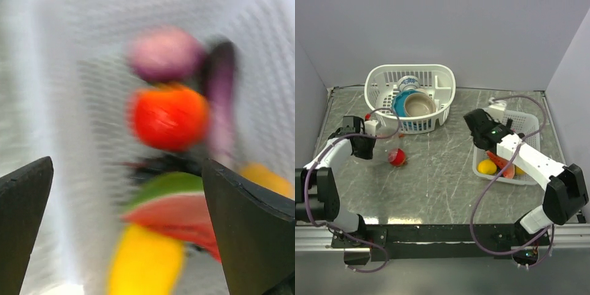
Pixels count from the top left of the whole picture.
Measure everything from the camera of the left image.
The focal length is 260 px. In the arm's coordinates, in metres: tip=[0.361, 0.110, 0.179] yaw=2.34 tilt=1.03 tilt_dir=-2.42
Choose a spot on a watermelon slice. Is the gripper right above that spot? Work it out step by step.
Watermelon slice: at (174, 210)
Going straight down, the gripper lands at: (121, 170)
Offset right in the picture ≈ 0.044 m
Offset up in the picture ≈ -0.035 m
Picture right, in the arm's axes = (cos(yaw), sin(yaw)) = (cos(2.34), sin(2.34)) = (-0.696, 0.718)
Picture up, in the arm's axes = (-sin(yaw), cos(yaw)) = (-0.718, -0.696)
Move = offset right · picture right + offset up · picture up = 0.044 · (-0.696, 0.718) + (-0.035) · (-0.718, -0.696) = (-0.005, 0.056) m
New position = tip + move = (0.361, 0.110) + (-0.005, 0.056) = (0.356, 0.166) m
Distance to move = √((-0.005)² + 0.056²) = 0.056 m
Lined up (within 0.02 m)? 0.056 ≥ 0.02, so no
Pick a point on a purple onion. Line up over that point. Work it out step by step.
Purple onion: at (165, 54)
Going straight down, the gripper lands at: (121, 170)
Offset right in the picture ≈ 0.041 m
Offset up in the picture ≈ 0.117 m
Picture right, in the arm's axes = (cos(yaw), sin(yaw)) = (cos(2.34), sin(2.34)) = (-0.696, 0.718)
Picture up, in the arm's axes = (-sin(yaw), cos(yaw)) = (-0.718, -0.696)
Move = offset right · picture right + offset up · picture up = 0.041 · (-0.696, 0.718) + 0.117 · (-0.718, -0.696) = (-0.113, -0.052) m
New position = tip + move = (0.361, 0.110) + (-0.113, -0.052) = (0.248, 0.058) m
Distance to move = √((-0.113)² + (-0.052)²) = 0.124 m
Lined up before the move (within 0.02 m)? 0.124 ≥ 0.02, so no
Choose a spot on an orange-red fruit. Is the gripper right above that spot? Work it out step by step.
Orange-red fruit: at (170, 115)
Going straight down, the gripper lands at: (121, 170)
Offset right in the picture ≈ 0.044 m
Offset up in the picture ≈ 0.052 m
Picture right, in the arm's axes = (cos(yaw), sin(yaw)) = (cos(2.34), sin(2.34)) = (-0.696, 0.718)
Picture up, in the arm's axes = (-sin(yaw), cos(yaw)) = (-0.718, -0.696)
Move = offset right · picture right + offset up · picture up = 0.044 · (-0.696, 0.718) + 0.052 · (-0.718, -0.696) = (-0.068, -0.005) m
New position = tip + move = (0.361, 0.110) + (-0.068, -0.005) = (0.293, 0.105) m
Distance to move = √((-0.068)² + (-0.005)²) = 0.068 m
Lined up (within 0.02 m)? 0.068 ≥ 0.02, so no
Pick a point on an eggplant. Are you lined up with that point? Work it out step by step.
Eggplant: at (221, 84)
Going straight down, the gripper lands at: (121, 170)
Offset right in the picture ≈ 0.105 m
Offset up in the picture ≈ 0.092 m
Picture right, in the arm's axes = (cos(yaw), sin(yaw)) = (cos(2.34), sin(2.34)) = (-0.696, 0.718)
Picture up, in the arm's axes = (-sin(yaw), cos(yaw)) = (-0.718, -0.696)
Move = offset right · picture right + offset up · picture up = 0.105 · (-0.696, 0.718) + 0.092 · (-0.718, -0.696) = (-0.139, 0.011) m
New position = tip + move = (0.361, 0.110) + (-0.139, 0.011) = (0.222, 0.121) m
Distance to move = √((-0.139)² + 0.011²) = 0.139 m
Lined up (within 0.02 m)? 0.139 ≥ 0.02, so no
